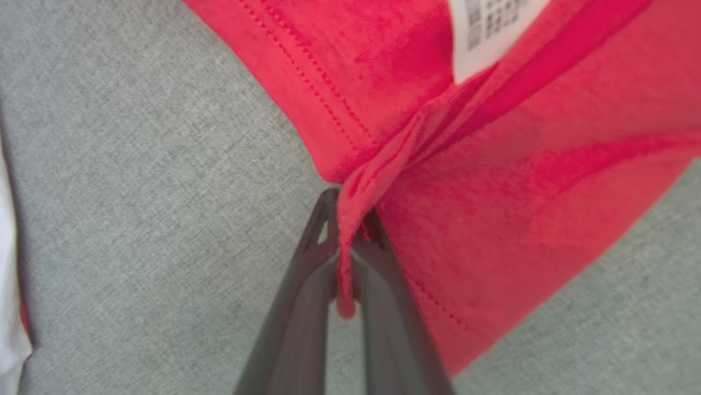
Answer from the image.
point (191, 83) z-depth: 0.11 meters
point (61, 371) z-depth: 0.15 meters
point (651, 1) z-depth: 0.09 meters
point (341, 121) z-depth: 0.10 meters
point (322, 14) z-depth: 0.10 meters
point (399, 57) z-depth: 0.10 meters
